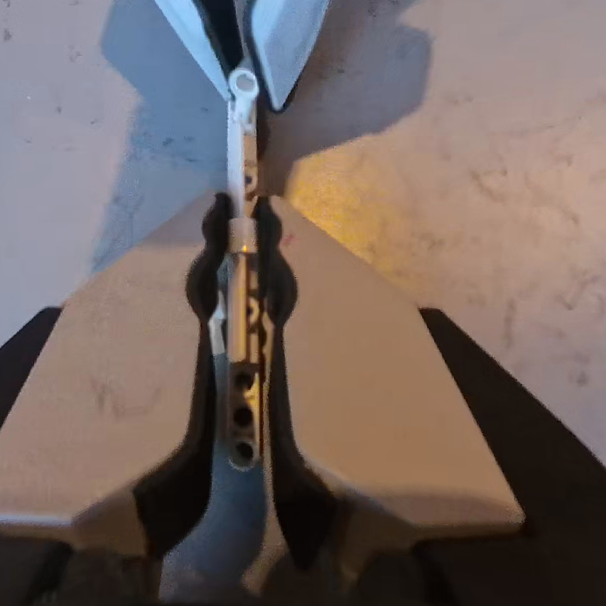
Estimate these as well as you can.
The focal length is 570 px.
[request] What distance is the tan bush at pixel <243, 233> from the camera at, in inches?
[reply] ~5.1 inches
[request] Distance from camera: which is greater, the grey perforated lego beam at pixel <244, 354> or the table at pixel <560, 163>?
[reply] the table
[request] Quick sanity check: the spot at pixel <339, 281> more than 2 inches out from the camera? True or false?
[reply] true
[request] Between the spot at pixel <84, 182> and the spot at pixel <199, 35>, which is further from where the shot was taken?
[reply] the spot at pixel <84, 182>
